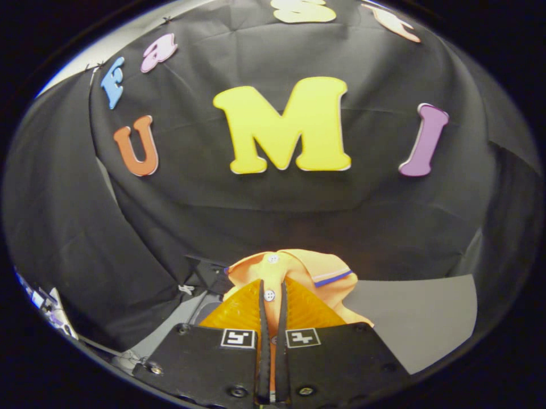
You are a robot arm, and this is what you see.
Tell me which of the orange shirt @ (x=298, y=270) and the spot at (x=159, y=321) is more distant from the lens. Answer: spot at (x=159, y=321)
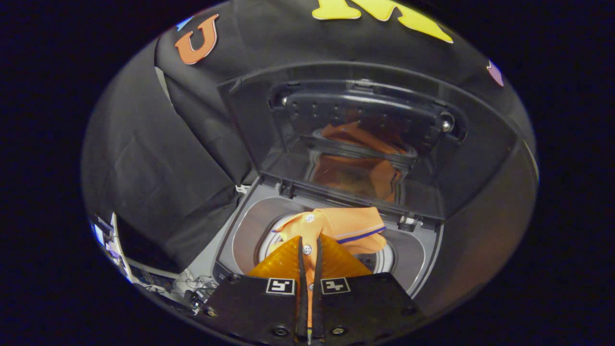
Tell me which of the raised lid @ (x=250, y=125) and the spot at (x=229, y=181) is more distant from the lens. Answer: spot at (x=229, y=181)
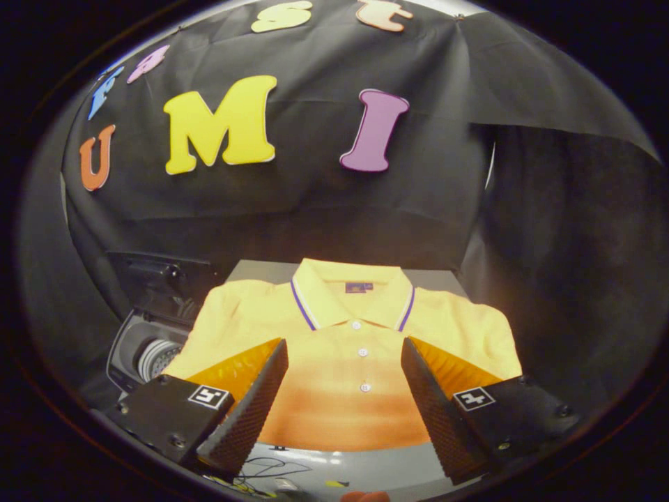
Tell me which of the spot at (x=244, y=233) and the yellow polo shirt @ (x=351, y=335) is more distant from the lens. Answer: spot at (x=244, y=233)
